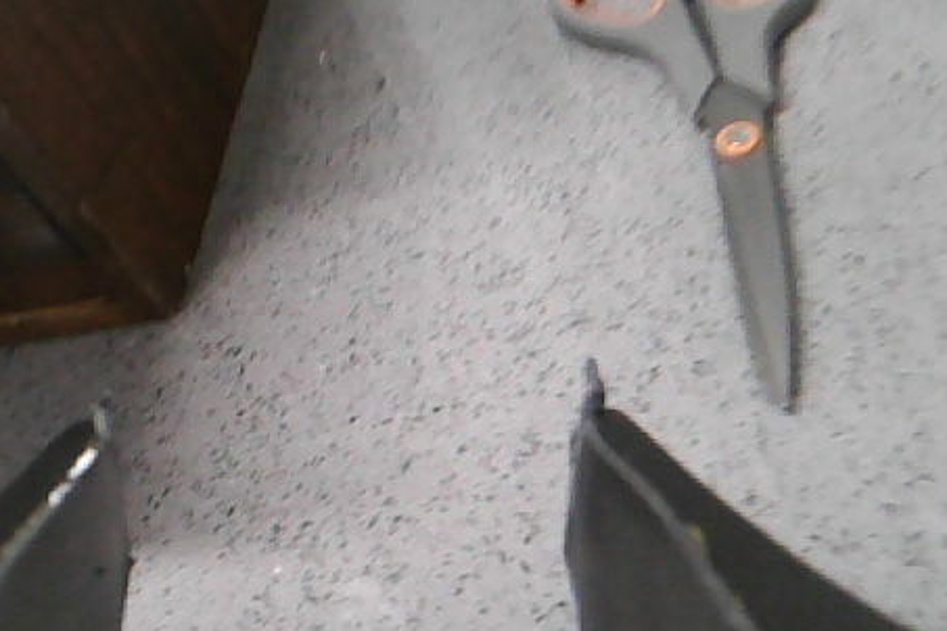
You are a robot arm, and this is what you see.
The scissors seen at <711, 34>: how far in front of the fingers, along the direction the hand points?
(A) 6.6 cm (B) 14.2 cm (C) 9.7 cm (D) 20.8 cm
(D)
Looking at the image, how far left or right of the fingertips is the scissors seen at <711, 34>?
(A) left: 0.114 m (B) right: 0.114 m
(B)
